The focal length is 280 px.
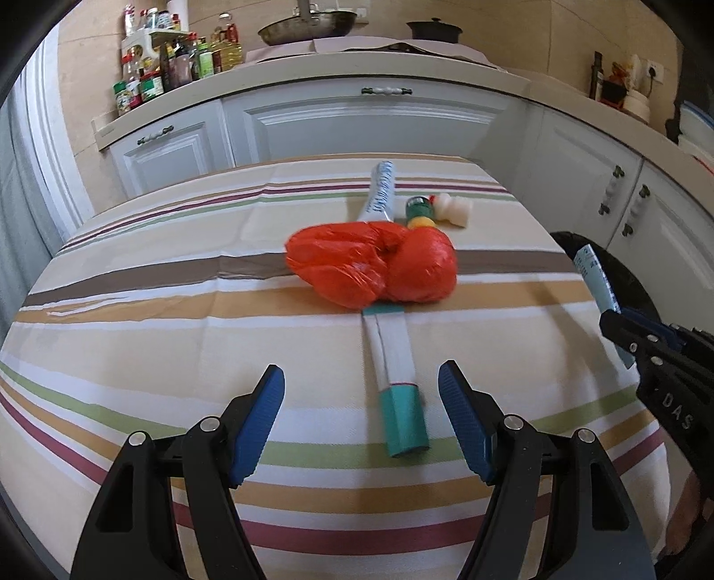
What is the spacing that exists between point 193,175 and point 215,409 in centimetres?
70.8

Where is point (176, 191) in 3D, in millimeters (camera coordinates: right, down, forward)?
(-279, -165, 324)

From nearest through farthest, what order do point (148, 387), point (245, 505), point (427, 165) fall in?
point (245, 505) → point (148, 387) → point (427, 165)

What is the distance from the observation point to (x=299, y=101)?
504 millimetres

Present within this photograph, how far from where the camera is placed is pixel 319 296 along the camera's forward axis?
6.73 inches

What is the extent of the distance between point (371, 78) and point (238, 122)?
33.4 cm

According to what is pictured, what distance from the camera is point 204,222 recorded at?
24.6cm

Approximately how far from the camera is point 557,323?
15.0 cm

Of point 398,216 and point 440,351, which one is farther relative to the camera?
point 398,216

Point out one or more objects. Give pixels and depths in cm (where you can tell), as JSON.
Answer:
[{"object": "small green bottle", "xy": [419, 209], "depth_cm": 20.3}, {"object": "wok", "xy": [308, 24]}, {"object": "crumpled red plastic bag", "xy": [370, 263], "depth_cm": 14.7}, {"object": "striped tablecloth", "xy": [178, 277], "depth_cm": 18.8}, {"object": "small white bottle", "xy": [454, 209], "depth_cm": 21.3}, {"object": "black pot", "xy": [435, 29]}]

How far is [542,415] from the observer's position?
111 mm

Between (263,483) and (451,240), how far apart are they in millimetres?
209

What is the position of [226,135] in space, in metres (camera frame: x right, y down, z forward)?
(-0.332, -0.404, 0.526)

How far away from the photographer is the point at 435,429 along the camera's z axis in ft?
0.371

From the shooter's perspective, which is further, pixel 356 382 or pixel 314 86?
pixel 314 86

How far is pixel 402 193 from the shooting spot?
0.882 ft

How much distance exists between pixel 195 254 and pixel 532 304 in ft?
0.890

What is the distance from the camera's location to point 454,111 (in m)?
0.549
